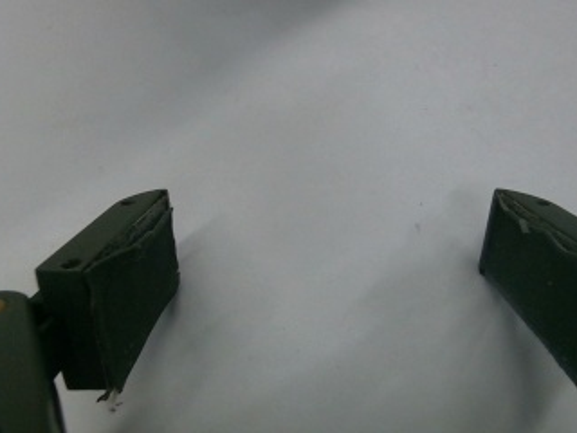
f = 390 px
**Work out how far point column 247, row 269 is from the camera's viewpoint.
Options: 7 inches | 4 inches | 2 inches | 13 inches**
4 inches

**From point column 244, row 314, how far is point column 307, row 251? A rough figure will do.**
1 inch.

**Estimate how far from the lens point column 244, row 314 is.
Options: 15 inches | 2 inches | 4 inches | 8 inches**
4 inches

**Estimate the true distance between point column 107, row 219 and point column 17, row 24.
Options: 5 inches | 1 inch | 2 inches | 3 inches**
5 inches

